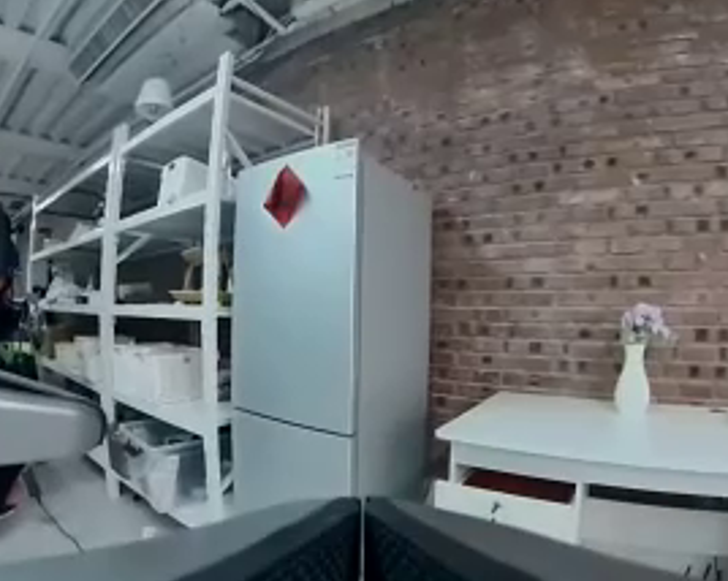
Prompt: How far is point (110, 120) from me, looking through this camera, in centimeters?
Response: Its depth is about 373.9 cm.

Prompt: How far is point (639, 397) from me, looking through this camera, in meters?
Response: Somewhere near 1.034 m.

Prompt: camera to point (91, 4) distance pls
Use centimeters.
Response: 208.8 cm from the camera.

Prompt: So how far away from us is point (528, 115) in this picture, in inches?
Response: Estimated at 56.5 in.

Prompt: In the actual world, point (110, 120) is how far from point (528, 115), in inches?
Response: Close to 163.4 in.

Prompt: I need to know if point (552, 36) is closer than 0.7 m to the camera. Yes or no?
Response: No

